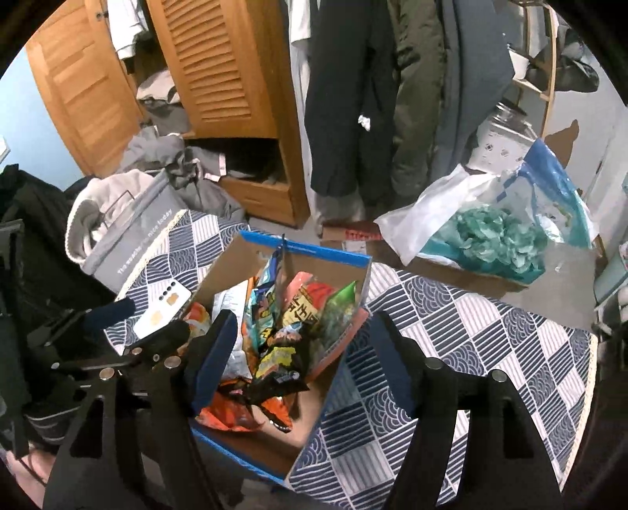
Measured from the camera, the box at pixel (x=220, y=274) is 0.372 metres away.
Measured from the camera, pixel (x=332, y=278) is 0.389 metres away.
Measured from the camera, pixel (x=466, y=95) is 0.296 metres away.
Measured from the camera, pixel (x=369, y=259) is 0.317 metres away.
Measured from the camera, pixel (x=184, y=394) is 0.064 metres away.
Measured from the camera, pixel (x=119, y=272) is 0.486 metres away.
